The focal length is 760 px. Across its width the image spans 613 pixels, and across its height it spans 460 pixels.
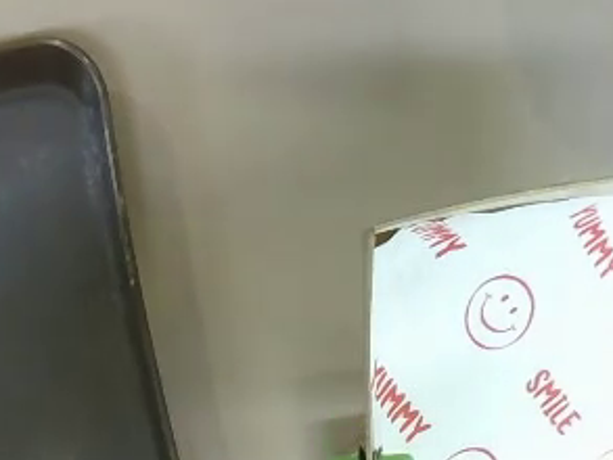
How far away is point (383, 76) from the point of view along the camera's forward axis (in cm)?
32.3

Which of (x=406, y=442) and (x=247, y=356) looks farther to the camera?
(x=247, y=356)

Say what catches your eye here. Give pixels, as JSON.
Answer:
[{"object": "paper-lined box", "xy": [611, 379]}]

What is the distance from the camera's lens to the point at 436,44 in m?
0.318

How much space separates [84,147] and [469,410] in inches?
9.41

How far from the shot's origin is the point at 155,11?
12.64 inches

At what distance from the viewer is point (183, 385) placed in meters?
0.363

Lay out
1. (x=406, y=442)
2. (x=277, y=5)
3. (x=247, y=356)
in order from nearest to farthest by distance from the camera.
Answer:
1. (x=406, y=442)
2. (x=277, y=5)
3. (x=247, y=356)

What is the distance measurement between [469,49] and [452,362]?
0.203 metres

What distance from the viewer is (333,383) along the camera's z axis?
357 millimetres

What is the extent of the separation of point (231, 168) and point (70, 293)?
99 mm

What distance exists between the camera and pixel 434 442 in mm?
153

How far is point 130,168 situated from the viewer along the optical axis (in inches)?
13.33

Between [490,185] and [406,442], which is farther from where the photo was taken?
[490,185]

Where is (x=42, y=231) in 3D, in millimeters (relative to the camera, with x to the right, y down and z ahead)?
(-125, 0, 345)

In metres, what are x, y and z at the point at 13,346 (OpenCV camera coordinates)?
(-0.148, 0.057, 0.360)

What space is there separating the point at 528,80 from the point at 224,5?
0.137m

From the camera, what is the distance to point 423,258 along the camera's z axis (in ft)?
0.475
